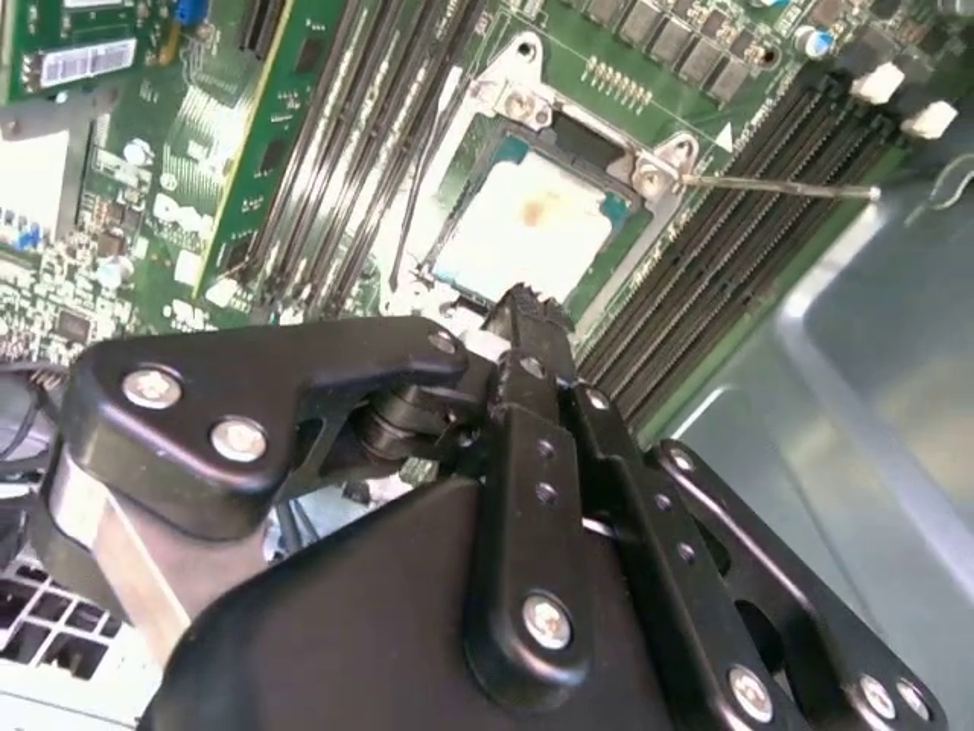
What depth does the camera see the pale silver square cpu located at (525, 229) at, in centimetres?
19.1 cm.

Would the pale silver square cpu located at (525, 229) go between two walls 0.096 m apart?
yes

